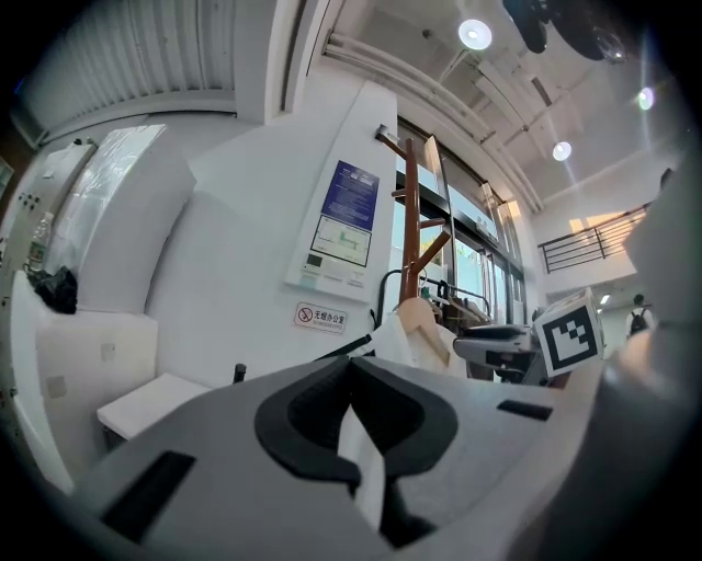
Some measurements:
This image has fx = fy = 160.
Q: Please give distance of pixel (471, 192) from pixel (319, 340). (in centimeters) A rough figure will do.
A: 396 cm.
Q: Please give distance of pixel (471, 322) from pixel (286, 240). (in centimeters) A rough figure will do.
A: 114 cm.
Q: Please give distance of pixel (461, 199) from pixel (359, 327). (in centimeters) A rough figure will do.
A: 289 cm.
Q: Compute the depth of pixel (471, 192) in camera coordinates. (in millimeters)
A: 2775 mm.
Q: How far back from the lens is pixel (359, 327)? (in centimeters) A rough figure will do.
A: 81 cm.
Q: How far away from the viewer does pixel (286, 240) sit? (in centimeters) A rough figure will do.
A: 75 cm.
